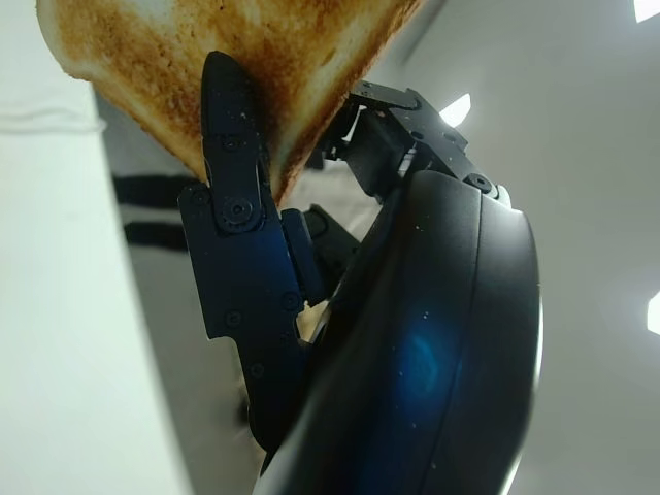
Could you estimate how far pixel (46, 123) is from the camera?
38.3 cm.
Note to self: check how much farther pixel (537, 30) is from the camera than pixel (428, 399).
276.7 cm.
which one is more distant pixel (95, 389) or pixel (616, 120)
Pixel (616, 120).
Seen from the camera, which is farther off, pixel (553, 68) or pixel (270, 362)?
Pixel (553, 68).
